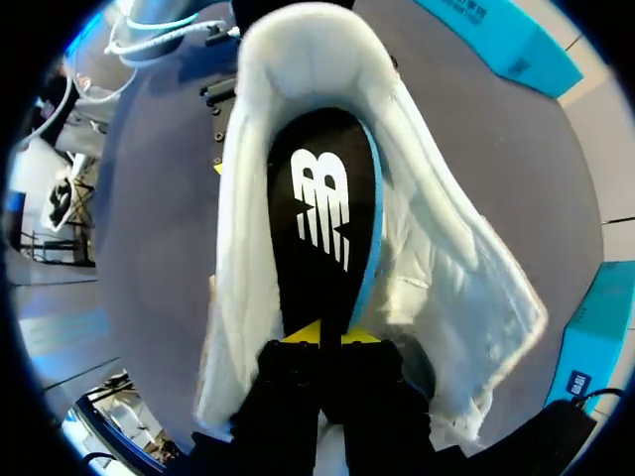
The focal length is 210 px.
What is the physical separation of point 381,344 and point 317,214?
0.07 m

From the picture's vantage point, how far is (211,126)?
6.03 inches

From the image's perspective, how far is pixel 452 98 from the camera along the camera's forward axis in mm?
154

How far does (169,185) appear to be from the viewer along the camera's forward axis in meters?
0.15

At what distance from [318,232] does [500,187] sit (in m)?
0.19

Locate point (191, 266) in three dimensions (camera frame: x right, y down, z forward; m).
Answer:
(-0.117, 0.019, 0.147)

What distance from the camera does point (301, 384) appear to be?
0.212 feet

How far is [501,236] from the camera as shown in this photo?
14.9 cm

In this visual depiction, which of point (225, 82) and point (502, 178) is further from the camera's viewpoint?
point (502, 178)

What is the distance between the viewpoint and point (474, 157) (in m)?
0.15

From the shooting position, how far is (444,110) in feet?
0.50

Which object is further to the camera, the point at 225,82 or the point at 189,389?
the point at 189,389

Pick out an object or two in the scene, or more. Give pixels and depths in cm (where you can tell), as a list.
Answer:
- black insole (317, 198): 10.1 cm
- shoe (446, 269)

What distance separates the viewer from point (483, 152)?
5.99 inches

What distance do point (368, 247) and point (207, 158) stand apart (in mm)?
160

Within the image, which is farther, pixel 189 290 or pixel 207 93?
pixel 189 290

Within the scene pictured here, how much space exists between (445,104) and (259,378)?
258 mm

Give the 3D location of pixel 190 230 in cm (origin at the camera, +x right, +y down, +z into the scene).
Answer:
(-12.0, -1.2, 14.9)
